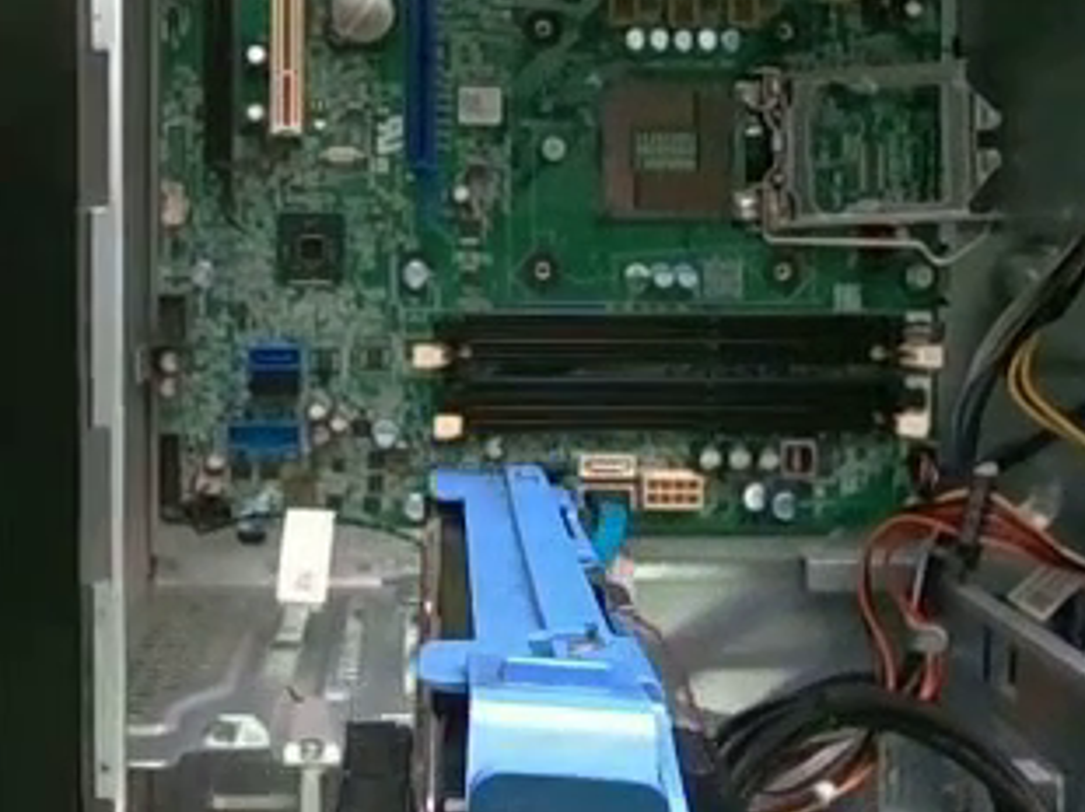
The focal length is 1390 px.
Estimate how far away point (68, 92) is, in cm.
27.3
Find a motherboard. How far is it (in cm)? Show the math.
Pixel: (565, 131)
Edge pixels: (162, 138), (971, 138)
Span in pixels = 971 - 162 = 809 px
True span ≈ 24.4 cm
Distance from the camera = focal length · true span / span in pixels = 1390 · 24.4 / 809 = 41.9 cm
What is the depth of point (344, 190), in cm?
42.9
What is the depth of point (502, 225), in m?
0.431
